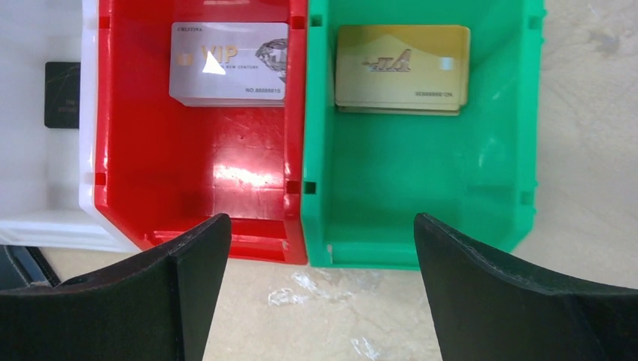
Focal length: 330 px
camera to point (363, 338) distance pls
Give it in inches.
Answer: 10.1 inches
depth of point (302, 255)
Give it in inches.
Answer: 8.3 inches
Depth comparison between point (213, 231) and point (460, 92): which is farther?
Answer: point (460, 92)
